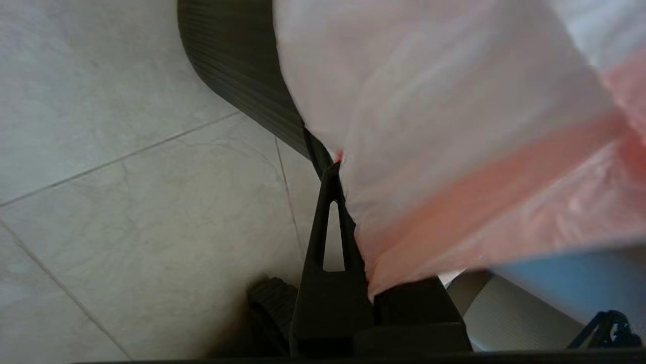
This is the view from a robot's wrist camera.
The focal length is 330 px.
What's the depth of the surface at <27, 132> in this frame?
That's 299 mm.
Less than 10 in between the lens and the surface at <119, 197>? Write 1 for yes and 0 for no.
0
